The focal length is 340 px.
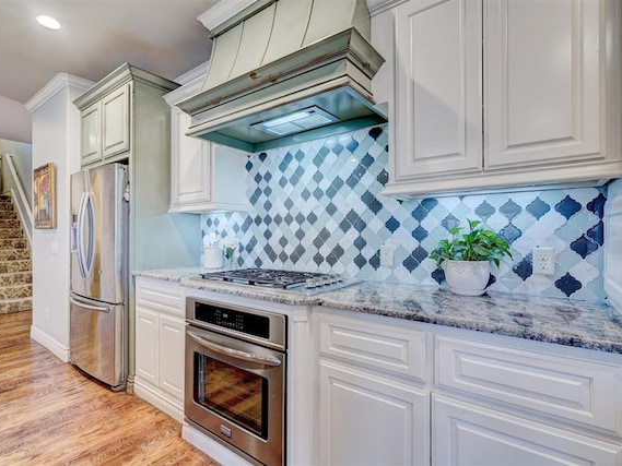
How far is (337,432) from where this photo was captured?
1.46m

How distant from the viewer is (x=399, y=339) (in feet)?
4.28

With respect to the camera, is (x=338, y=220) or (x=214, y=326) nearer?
(x=214, y=326)

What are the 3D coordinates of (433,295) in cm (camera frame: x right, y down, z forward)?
(56, 29, 158)

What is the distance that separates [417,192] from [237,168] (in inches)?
59.2

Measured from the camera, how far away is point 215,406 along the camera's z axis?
1839 mm

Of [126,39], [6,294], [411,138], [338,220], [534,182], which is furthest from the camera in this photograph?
[6,294]

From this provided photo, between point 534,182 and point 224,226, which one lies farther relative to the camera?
point 224,226

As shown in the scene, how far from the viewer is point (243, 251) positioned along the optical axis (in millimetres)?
2684

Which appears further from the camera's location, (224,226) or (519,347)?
(224,226)

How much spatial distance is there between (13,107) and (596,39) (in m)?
5.49

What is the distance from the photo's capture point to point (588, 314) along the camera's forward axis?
49.0 inches

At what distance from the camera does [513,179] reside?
4.42 feet

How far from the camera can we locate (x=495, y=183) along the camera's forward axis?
1.38 metres

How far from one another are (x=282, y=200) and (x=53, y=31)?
2.13 m

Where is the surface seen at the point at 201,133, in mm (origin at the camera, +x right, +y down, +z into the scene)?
(-689, -625, 2084)

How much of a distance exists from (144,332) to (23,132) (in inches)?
187

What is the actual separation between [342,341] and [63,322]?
3.16 m

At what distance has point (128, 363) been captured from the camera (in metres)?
2.57

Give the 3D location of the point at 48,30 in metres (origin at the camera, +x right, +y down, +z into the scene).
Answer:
(-1.94, -1.50, 2.41)

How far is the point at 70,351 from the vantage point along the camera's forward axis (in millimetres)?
3090

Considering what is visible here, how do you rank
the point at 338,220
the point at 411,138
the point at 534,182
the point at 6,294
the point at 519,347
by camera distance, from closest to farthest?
the point at 519,347 → the point at 534,182 → the point at 411,138 → the point at 338,220 → the point at 6,294

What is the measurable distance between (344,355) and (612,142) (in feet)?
4.07
